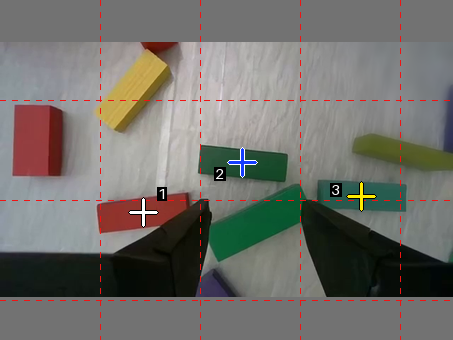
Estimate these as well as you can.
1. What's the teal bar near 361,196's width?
Approximately 23 millimetres
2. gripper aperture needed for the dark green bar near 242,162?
Approximately 24 millimetres
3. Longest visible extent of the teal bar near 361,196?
Approximately 74 millimetres
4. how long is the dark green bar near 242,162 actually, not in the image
Approximately 75 millimetres
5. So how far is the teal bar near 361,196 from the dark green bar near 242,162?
Approximately 105 millimetres
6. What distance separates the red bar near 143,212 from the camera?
Approximately 191 millimetres
